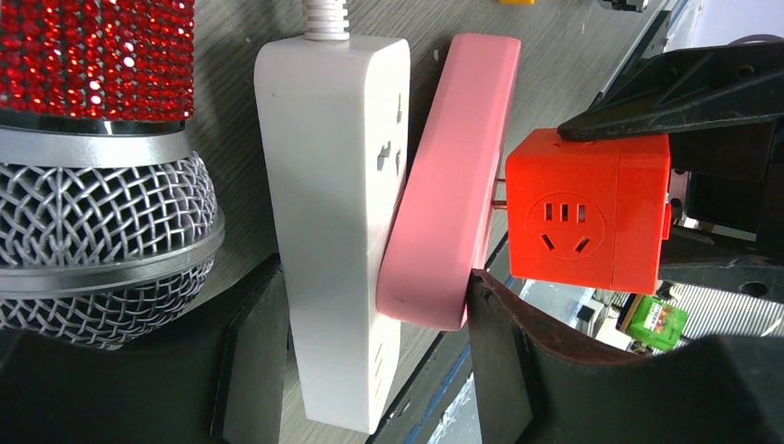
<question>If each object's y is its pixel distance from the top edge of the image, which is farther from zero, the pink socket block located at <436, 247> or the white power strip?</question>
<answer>the pink socket block</answer>
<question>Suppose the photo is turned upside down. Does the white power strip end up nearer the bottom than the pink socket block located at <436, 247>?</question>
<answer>yes</answer>
